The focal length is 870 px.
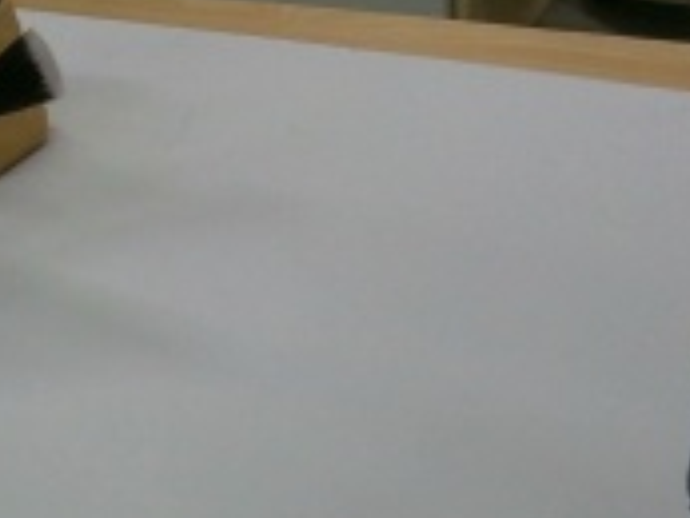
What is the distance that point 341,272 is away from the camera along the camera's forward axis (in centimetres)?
33.5

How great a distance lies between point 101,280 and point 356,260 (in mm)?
102

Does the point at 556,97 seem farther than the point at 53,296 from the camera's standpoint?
Yes

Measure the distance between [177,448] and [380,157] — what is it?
0.599 feet

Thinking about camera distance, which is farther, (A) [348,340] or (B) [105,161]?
(B) [105,161]

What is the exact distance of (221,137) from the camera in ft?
1.409

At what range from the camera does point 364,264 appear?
33.8 cm

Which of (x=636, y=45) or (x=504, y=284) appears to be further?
(x=636, y=45)

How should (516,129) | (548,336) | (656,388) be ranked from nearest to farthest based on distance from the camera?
(656,388) → (548,336) → (516,129)

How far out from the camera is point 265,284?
1.090 feet

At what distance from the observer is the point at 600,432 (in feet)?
0.872

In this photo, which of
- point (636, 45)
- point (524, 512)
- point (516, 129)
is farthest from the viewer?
point (636, 45)

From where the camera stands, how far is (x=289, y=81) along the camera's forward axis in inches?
18.56

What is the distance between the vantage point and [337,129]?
1.393ft

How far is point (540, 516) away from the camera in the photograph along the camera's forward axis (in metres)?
0.244

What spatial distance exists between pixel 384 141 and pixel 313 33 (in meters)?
0.185

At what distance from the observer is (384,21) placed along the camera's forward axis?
0.575m

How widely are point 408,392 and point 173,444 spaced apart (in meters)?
0.077

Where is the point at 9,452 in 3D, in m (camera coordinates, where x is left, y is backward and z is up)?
(0.109, -0.270, -0.063)

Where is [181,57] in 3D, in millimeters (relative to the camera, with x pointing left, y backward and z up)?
(98, -512, 120)

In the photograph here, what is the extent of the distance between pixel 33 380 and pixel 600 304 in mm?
199

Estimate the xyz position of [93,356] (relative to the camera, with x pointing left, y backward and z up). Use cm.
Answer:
(9.1, -30.5, -3.5)

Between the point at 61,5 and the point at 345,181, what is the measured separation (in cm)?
38.3
